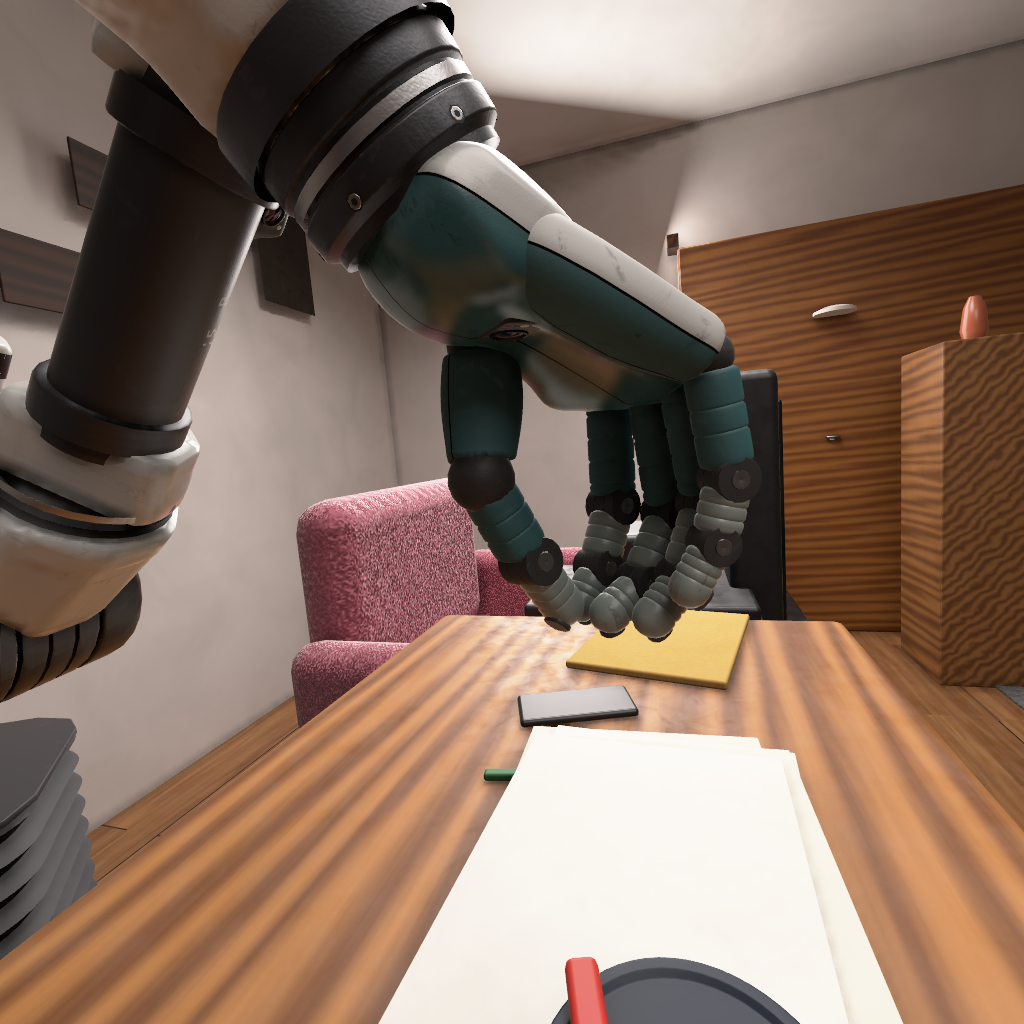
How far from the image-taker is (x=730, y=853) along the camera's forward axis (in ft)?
1.227

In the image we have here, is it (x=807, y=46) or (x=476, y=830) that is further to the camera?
(x=807, y=46)

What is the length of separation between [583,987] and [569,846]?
0.229m

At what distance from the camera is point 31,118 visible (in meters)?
1.604

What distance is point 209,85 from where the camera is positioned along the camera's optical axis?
0.116 meters

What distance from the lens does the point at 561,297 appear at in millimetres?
132

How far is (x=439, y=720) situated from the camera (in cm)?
65.3

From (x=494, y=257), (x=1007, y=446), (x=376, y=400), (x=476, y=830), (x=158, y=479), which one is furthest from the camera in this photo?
(x=376, y=400)

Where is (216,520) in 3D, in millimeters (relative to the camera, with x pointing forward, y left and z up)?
(2178, 1210, -35)

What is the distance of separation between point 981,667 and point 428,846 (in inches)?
100.19

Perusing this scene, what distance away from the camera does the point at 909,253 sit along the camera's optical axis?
2.474 m

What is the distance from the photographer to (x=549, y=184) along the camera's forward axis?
3.037 meters

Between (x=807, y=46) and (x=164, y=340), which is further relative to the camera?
(x=807, y=46)

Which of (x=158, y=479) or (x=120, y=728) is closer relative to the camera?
(x=158, y=479)

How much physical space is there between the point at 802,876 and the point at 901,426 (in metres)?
2.642

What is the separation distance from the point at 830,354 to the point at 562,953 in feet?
9.722

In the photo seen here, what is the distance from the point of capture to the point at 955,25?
2245 millimetres

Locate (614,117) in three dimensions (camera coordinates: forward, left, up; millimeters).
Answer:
(2685, -517, 1991)

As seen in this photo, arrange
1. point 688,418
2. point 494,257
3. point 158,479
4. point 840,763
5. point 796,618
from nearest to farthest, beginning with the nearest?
point 494,257 → point 688,418 → point 158,479 → point 840,763 → point 796,618

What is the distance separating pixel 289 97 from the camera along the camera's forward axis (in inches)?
4.33

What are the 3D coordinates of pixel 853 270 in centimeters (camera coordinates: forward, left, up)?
(254.7, -163.5, 115.6)

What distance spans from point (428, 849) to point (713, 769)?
25.4cm

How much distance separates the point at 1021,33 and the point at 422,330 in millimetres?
3733
